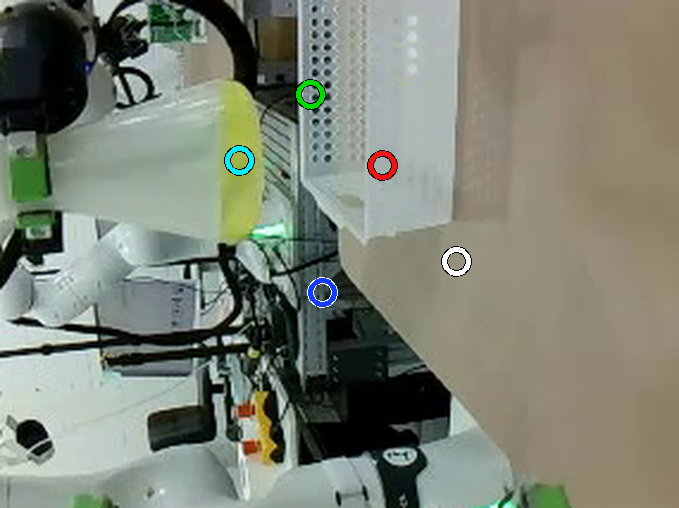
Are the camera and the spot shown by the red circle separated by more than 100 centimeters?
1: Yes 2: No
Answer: 2
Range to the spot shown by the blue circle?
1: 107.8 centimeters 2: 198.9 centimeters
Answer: 2
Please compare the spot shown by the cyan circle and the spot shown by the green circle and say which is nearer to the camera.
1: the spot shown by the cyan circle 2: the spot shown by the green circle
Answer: 1
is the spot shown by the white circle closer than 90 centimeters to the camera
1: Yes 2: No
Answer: 1
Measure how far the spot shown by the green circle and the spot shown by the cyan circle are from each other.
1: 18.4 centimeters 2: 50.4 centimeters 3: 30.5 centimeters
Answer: 3
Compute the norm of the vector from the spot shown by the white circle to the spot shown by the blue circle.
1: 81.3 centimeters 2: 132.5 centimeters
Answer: 2
